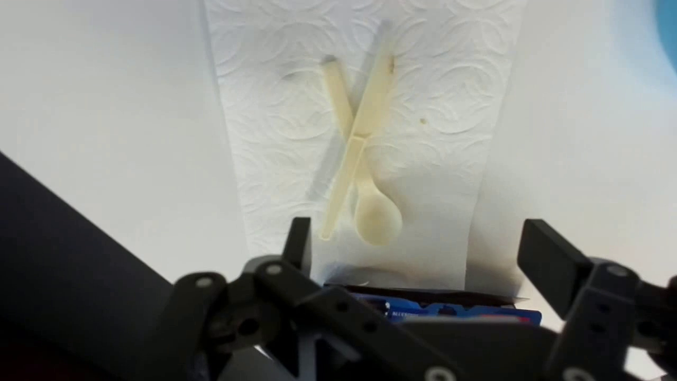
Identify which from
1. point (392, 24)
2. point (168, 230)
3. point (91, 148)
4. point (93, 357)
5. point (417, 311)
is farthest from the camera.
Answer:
point (93, 357)

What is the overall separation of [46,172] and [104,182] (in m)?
0.035

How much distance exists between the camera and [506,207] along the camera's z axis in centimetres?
30.9

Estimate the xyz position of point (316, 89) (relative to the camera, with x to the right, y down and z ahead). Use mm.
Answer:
(-15, -62, 237)

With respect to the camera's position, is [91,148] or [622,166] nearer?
[91,148]

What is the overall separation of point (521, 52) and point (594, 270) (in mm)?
166

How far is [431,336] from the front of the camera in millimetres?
90

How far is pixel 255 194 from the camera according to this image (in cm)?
27.7

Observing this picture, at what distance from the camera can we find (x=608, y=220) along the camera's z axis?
0.330m

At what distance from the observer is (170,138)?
247 millimetres

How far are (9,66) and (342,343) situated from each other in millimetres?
249

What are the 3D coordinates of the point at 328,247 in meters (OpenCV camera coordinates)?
(-0.010, 0.045, 0.312)

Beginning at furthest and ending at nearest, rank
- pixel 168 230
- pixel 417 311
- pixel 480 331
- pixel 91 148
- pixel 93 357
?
pixel 93 357 > pixel 417 311 > pixel 168 230 > pixel 91 148 > pixel 480 331

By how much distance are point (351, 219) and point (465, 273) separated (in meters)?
0.128

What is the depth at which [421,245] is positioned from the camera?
0.321m

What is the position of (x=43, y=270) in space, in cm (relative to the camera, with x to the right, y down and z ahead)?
(-43.4, 11.5, 56.6)

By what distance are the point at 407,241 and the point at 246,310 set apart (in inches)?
8.66

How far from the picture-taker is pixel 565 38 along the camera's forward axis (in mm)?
236

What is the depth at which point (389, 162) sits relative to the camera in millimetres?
272

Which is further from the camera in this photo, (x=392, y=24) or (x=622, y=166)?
(x=622, y=166)

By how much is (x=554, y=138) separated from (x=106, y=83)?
293mm

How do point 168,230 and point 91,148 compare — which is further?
point 168,230

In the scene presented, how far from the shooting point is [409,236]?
0.313 m
